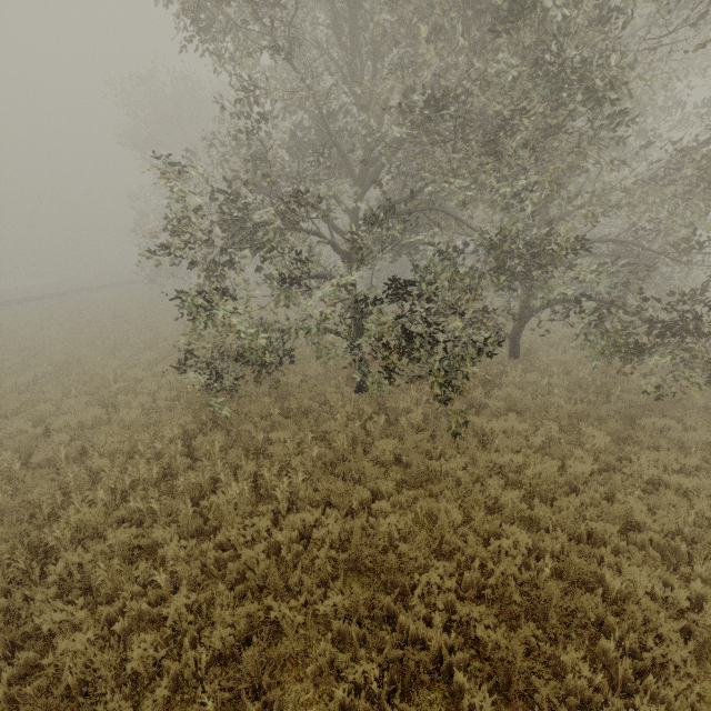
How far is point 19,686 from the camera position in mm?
4211

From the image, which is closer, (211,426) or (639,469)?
(639,469)

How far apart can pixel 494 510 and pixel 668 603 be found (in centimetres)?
263

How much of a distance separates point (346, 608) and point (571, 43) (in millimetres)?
9635

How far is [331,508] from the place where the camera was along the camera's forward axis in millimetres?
6668

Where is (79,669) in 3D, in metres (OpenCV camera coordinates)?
(-3.39, 3.86, 4.37)

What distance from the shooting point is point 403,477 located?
7.64 m

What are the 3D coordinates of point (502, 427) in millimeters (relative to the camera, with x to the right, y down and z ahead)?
(3756, 1828, 9070)

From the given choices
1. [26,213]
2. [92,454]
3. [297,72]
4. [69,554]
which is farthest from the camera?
[26,213]

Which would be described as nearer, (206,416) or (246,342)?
(246,342)

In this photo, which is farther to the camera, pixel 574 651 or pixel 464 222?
pixel 464 222

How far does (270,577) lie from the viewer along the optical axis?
5.42 metres

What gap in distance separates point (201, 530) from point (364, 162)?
28.7ft

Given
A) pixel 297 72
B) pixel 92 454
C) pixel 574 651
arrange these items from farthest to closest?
pixel 92 454, pixel 297 72, pixel 574 651

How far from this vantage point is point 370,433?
31.5 ft

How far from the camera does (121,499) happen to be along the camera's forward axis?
7523mm

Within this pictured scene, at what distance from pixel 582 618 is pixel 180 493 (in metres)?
7.22

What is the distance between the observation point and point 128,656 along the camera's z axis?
14.4ft

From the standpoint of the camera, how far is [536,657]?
4203 mm

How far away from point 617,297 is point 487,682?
12.1 metres

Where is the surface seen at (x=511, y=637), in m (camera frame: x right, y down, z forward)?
(2.07, 3.73, 4.71)

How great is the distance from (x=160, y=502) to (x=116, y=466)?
6.49ft

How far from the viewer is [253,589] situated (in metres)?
5.52
